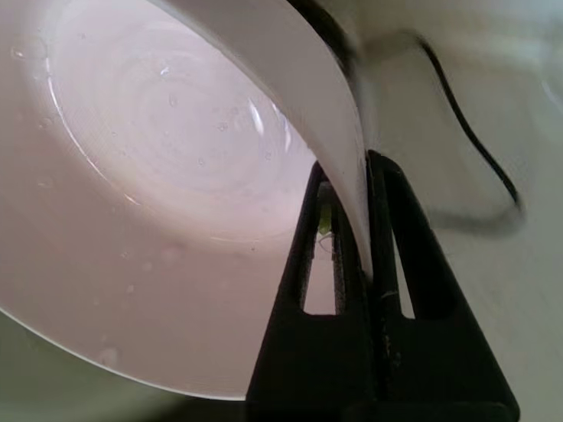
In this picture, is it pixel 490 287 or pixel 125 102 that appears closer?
pixel 125 102

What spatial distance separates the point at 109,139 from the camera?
163 mm

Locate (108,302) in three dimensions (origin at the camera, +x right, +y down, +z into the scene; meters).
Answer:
(-0.055, 0.029, 0.162)

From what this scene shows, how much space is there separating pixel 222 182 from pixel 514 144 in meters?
0.391

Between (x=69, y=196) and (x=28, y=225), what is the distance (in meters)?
0.015

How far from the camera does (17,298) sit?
0.490 ft

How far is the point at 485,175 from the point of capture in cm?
45.7

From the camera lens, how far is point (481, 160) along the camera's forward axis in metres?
0.461

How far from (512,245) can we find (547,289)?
0.048m

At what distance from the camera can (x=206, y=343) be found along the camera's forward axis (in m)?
0.159

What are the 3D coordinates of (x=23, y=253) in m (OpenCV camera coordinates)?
(-0.077, 0.013, 0.153)

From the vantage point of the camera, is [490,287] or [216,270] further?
[490,287]

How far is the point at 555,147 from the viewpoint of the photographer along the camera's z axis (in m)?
0.464

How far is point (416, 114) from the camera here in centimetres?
47.5

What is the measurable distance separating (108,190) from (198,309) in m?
0.050

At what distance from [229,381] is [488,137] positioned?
1.322ft

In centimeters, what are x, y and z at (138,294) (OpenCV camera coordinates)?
(-4.7, 2.7, 16.5)

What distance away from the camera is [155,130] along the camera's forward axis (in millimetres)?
160

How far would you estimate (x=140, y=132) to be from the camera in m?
0.161

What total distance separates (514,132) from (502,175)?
0.048 m

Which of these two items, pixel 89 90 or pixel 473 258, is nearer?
pixel 89 90
